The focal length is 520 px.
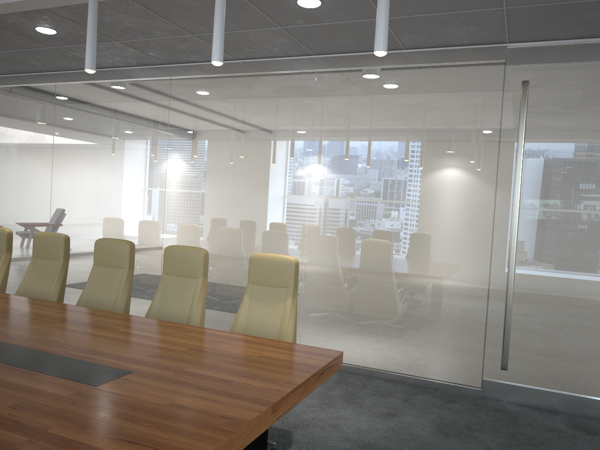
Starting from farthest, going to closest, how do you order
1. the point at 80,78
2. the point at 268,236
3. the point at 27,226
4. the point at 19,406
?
the point at 27,226 > the point at 80,78 > the point at 268,236 > the point at 19,406

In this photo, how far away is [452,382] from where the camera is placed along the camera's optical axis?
209 inches

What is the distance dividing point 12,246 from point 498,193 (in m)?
4.99

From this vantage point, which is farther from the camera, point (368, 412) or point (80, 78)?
point (80, 78)

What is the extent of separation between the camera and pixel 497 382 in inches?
203

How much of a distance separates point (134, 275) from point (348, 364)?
3094 millimetres

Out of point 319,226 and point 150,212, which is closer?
point 319,226

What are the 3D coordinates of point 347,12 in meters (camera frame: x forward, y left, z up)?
(4.48, -0.41, 1.84)

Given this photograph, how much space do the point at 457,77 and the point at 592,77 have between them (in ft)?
3.97

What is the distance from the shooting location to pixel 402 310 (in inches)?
217

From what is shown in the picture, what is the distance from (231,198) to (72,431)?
446 cm

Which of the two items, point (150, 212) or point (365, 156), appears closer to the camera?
point (365, 156)

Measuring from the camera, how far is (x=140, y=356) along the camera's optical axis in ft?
9.77

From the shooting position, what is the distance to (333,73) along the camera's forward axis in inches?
228

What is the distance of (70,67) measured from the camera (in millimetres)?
7078

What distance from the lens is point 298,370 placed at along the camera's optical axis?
289 centimetres

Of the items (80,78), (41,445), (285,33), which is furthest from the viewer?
(80,78)

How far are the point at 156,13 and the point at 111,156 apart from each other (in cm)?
275

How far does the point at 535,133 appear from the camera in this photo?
5.02 meters

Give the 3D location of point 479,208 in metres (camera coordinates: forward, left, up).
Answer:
(5.20, -1.79, 0.16)

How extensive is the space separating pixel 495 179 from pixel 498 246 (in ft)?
2.21

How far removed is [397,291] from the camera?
218 inches

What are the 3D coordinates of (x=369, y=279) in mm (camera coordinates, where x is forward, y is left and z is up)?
(5646, -755, -589)
